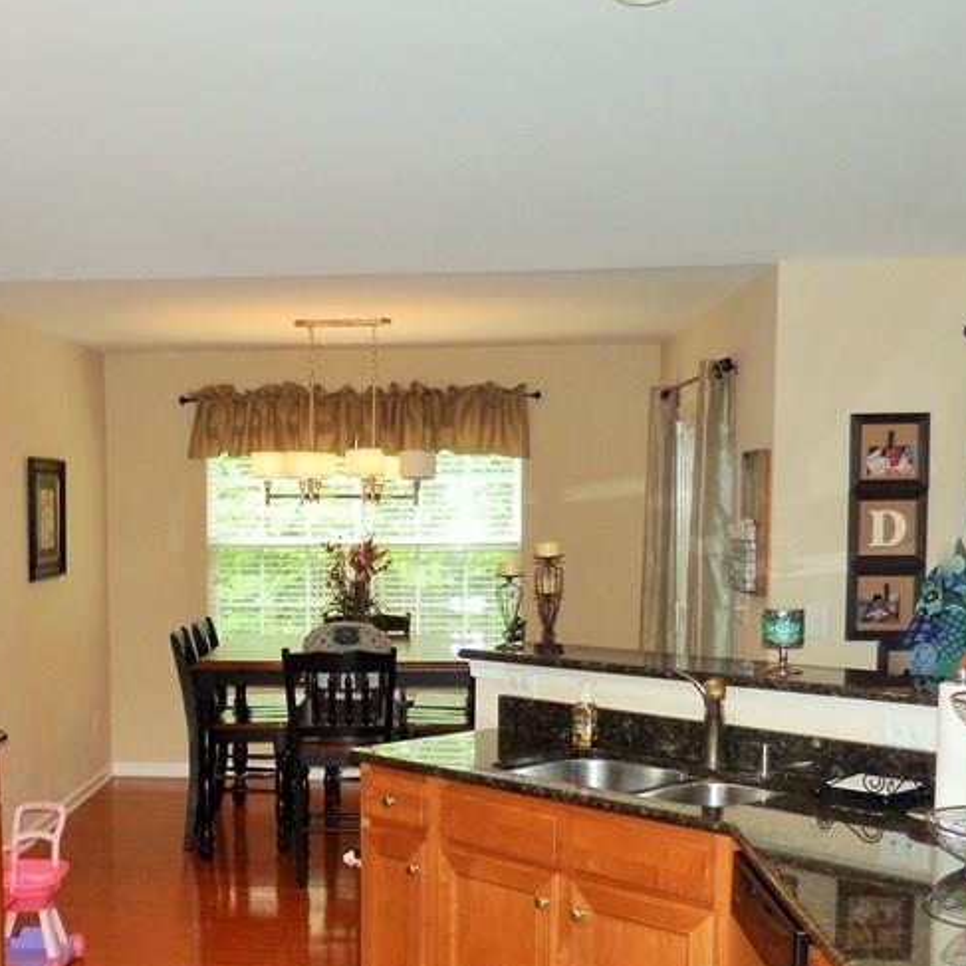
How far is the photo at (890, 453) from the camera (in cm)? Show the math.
Edge pixels: (850, 449), (929, 449)
Real span ~ 27.3 cm
Span in pixels = 929 - 850 = 79 px
Focal length ~ 1470 px
Depth = focal length * real span / span in pixels = 1470 * 27.3 / 79 = 508.0 cm
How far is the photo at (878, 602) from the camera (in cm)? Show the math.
Edge pixels: (846, 605), (915, 605)
Real span ~ 24.1 cm
Span in pixels = 915 - 846 = 69 px
Depth = focal length * real span / span in pixels = 1470 * 24.1 / 69 = 513.4 cm
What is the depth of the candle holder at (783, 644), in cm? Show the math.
Edge pixels: (783, 608), (783, 677)
Real span ~ 19.2 cm
Span in pixels = 677 - 608 = 69 px
Depth = focal length * real span / span in pixels = 1470 * 19.2 / 69 = 409.0 cm
